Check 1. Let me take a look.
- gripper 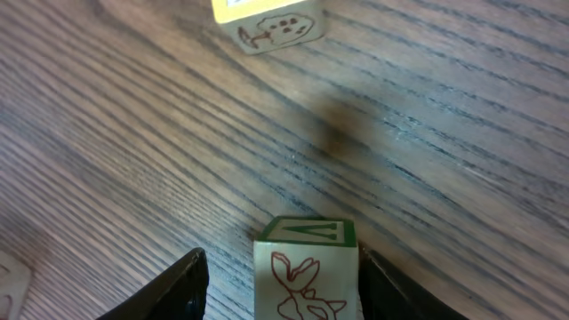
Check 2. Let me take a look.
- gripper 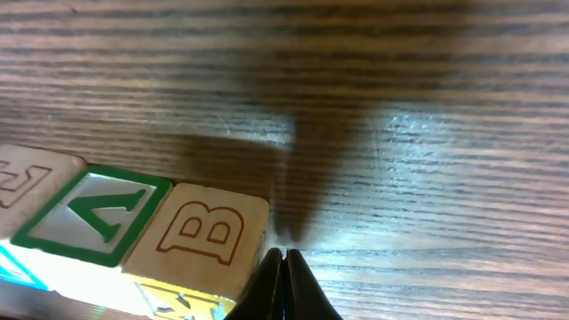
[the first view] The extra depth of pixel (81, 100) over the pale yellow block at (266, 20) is 4.4 cm.
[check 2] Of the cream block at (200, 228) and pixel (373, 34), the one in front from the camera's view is pixel (373, 34).
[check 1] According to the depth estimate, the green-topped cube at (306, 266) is 8.0 cm from the camera.
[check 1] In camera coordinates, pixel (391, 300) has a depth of 6.9 cm.
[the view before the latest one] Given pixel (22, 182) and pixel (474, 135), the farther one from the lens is pixel (22, 182).
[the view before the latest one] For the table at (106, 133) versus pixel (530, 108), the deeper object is the table at (106, 133).
